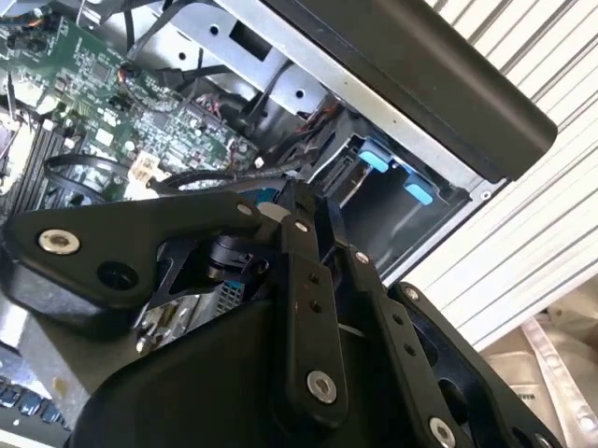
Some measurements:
(1) Could you work out the distance between pixel [466, 136] and pixel [563, 432], in millimetres? A rough figure will do. Answer in a sentence.
Solution: Pixel [466, 136] and pixel [563, 432] sit about 589 mm from each other.
(2) For this image, determine the depth of pixel [102, 282]. In millimetres, please. A rough figure will do. Answer in a sentence.
Solution: The distance from the camera to pixel [102, 282] comes out to 67 mm.
(3) Using depth, how far is pixel [220, 110] from pixel [498, 163], in millimetres? A rough figure will do. Answer in a sentence.
Solution: The Euclidean distance from pixel [220, 110] to pixel [498, 163] measures 224 mm.
(4) Are the camera and pixel [220, 110] less than 200 mm apart?
Solution: No
(5) What's nearer the camera in this picture, pixel [525, 82] or pixel [205, 342]? Answer in a sentence.
Solution: Comparing how far pixel [525, 82] and pixel [205, 342] are from the camera, the nearer is pixel [205, 342].
